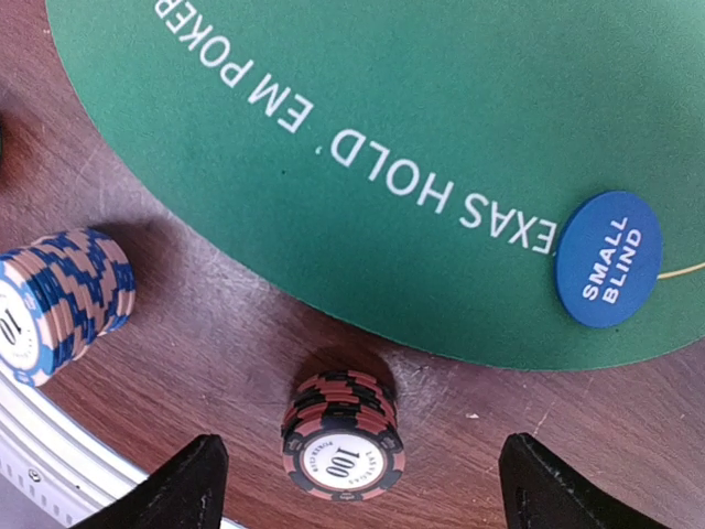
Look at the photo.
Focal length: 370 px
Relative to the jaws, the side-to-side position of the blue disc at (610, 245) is 0.084 metres to the right.
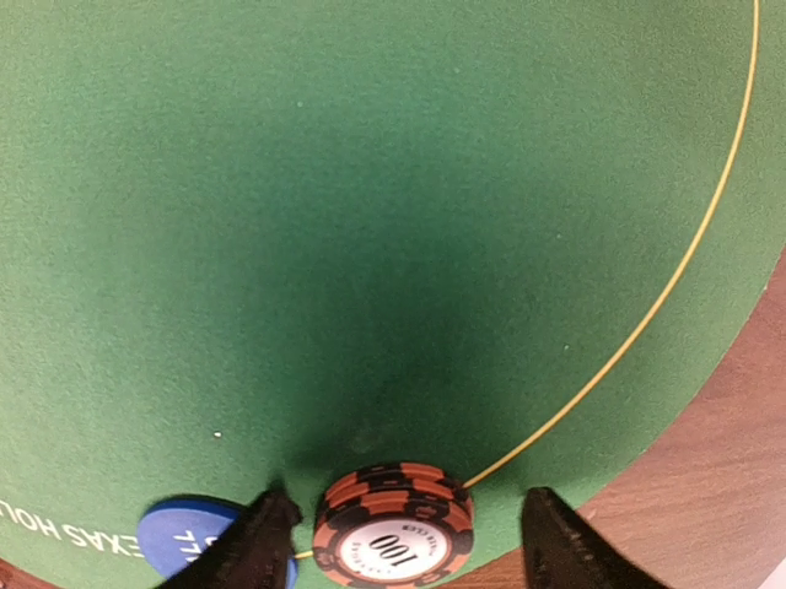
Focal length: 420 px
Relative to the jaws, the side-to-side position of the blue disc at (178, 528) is 0.061 metres to the left.
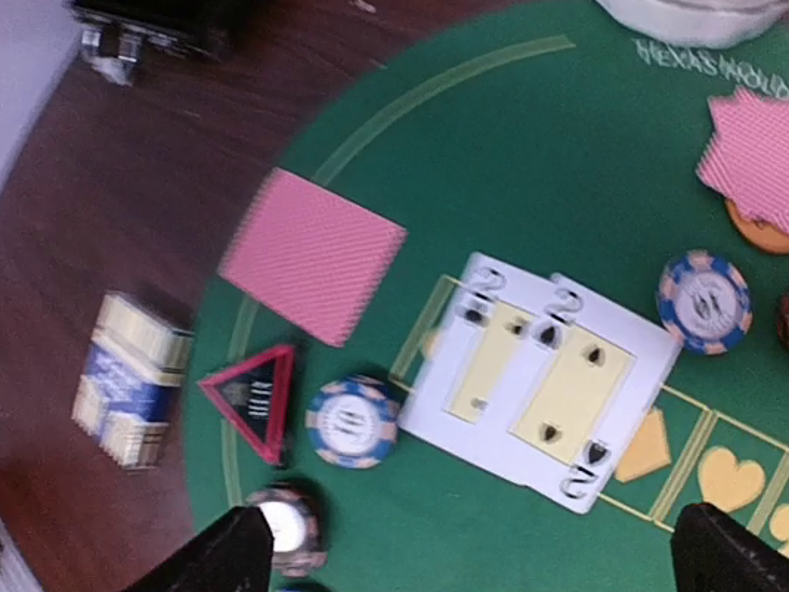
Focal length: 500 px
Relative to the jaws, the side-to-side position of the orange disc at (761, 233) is 0.133 metres to the right.
